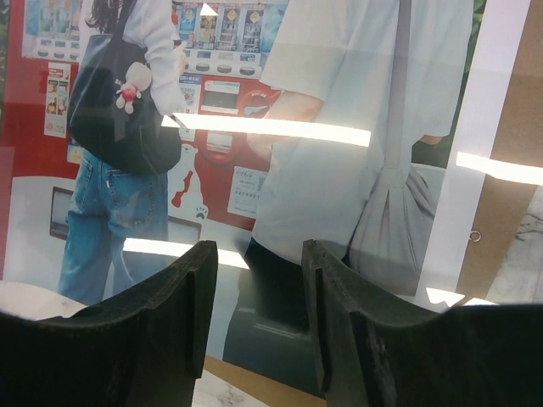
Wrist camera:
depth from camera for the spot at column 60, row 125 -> Approximately 20.2 centimetres.
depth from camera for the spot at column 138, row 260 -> Approximately 19.3 centimetres.
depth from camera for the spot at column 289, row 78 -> Approximately 15.3 centimetres.
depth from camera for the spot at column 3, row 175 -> Approximately 22.3 centimetres.
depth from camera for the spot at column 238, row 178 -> Approximately 16.6 centimetres.
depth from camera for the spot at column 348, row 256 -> Approximately 15.1 centimetres.
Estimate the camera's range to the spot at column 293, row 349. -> Approximately 16.5 centimetres.
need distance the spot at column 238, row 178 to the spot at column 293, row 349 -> Approximately 8.9 centimetres.
